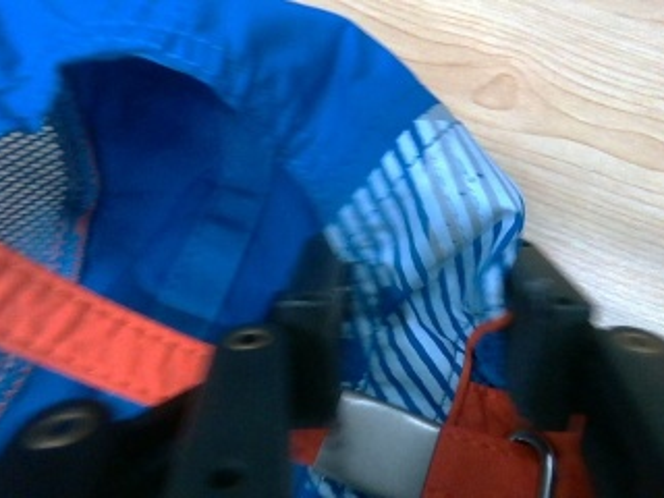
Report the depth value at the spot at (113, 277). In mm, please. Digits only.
99
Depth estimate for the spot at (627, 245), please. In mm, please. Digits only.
111
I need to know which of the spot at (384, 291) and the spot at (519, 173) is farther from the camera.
spot at (519, 173)
